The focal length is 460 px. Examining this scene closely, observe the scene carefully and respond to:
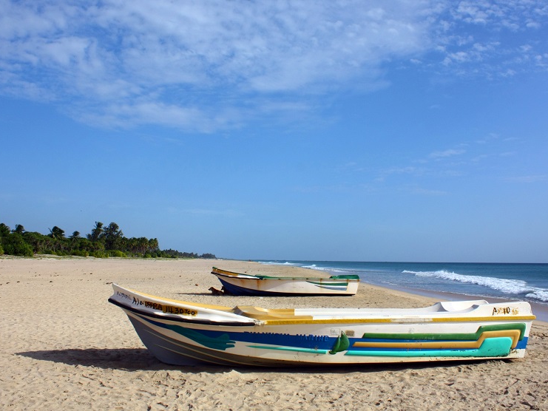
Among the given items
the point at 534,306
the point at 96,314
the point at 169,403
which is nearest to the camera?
the point at 169,403

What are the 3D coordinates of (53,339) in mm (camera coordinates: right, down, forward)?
(-3671, 2242, 7843)

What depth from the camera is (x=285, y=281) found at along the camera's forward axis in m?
15.9

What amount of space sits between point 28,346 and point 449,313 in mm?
6385

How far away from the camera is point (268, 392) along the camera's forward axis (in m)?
5.34

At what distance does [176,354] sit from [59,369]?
1484 millimetres

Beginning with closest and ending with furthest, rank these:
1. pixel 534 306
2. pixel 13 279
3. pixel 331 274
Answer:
1. pixel 534 306
2. pixel 13 279
3. pixel 331 274

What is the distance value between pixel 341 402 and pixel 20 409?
3298mm

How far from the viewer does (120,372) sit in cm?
605

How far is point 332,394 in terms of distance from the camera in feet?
17.5

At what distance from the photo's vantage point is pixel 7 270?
2569 centimetres

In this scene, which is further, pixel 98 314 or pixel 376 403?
pixel 98 314

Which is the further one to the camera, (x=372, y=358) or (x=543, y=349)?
(x=543, y=349)

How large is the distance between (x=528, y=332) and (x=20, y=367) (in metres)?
7.16

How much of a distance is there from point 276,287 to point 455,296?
9397 millimetres

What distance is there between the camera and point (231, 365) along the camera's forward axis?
6214 mm

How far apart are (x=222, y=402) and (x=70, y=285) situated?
48.2 feet

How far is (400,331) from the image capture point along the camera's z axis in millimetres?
6240

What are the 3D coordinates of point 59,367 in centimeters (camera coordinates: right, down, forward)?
(-283, 213, 620)

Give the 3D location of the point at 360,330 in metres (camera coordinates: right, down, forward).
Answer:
(1.15, 1.66, 6.13)

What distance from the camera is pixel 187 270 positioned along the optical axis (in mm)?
37190

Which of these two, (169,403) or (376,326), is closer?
(169,403)

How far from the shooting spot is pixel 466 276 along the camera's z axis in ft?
153
